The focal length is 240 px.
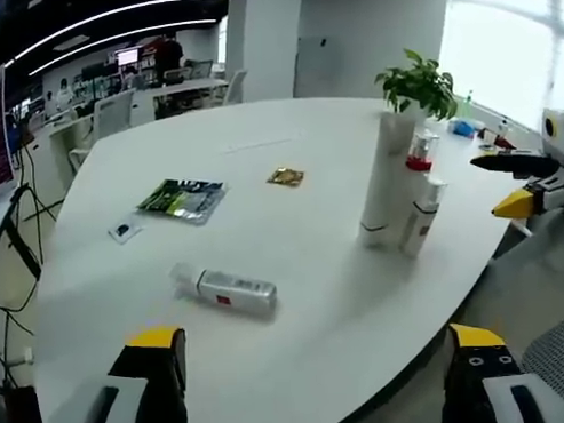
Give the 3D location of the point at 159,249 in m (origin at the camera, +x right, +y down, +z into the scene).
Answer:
(-0.183, 0.054, 0.324)

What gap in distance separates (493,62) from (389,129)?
247.7cm

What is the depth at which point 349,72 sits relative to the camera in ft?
9.164

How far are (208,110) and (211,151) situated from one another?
1.846 ft

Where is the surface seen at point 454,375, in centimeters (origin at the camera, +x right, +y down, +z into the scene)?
(6.2, 6.2, 5.7)

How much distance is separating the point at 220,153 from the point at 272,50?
271.5 cm

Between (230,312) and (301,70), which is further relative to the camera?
(301,70)

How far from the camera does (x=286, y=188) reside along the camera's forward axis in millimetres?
456

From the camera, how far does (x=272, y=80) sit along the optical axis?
282.5cm

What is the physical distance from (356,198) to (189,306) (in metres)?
0.332

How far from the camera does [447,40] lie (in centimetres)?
157.5

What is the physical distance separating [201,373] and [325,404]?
0.120 metres

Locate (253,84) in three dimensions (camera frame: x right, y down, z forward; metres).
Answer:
(-0.400, -1.588, 2.731)

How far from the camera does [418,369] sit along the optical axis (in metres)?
0.188

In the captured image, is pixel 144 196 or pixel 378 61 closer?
pixel 144 196

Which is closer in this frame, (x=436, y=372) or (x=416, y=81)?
(x=436, y=372)

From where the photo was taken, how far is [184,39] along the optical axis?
4668 mm

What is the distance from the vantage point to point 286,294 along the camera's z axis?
0.879 feet

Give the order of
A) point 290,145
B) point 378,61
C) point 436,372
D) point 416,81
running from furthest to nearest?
point 378,61, point 416,81, point 290,145, point 436,372

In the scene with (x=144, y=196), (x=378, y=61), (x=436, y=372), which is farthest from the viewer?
(x=378, y=61)

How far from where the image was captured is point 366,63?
252.1 cm

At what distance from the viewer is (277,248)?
0.329 m

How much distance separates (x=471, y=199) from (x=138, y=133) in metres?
1.138
